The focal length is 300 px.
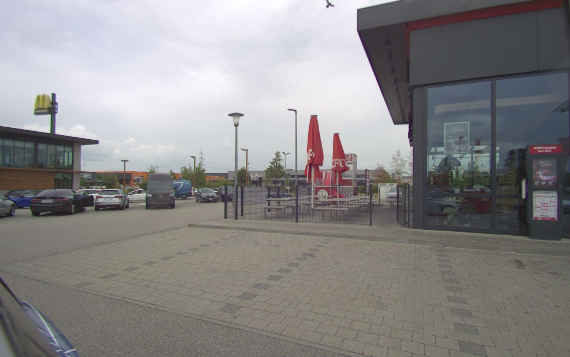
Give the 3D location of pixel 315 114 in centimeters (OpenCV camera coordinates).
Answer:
(146, -258, 1256)

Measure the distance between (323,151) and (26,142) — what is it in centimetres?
4926

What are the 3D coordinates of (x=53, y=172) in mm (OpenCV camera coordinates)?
(-35265, -745, 46050)

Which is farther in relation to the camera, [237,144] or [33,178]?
[33,178]

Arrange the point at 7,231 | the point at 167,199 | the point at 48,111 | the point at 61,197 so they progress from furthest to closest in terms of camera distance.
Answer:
the point at 48,111, the point at 167,199, the point at 61,197, the point at 7,231

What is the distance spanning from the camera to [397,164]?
202 feet

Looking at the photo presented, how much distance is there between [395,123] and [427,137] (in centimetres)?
1497

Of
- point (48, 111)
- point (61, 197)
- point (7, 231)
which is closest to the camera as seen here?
point (7, 231)

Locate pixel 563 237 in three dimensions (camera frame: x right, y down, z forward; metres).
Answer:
(6.49, 1.34, 6.78)

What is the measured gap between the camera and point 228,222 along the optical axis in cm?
1018

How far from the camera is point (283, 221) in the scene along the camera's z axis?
33.7 feet

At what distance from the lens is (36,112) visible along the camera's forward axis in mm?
61525

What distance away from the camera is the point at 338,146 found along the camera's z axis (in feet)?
54.4

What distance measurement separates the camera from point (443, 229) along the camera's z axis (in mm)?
8155

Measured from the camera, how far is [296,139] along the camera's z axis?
1784 centimetres

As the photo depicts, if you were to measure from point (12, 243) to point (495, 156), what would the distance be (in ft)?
41.7

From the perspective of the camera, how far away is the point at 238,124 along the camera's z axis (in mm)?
11726

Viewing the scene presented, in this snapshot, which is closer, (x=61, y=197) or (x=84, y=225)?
(x=84, y=225)

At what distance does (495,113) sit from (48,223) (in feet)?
54.9

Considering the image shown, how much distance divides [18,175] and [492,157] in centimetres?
5468

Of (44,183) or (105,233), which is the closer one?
(105,233)

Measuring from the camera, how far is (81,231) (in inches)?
381

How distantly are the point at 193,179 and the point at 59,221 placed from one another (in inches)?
1175
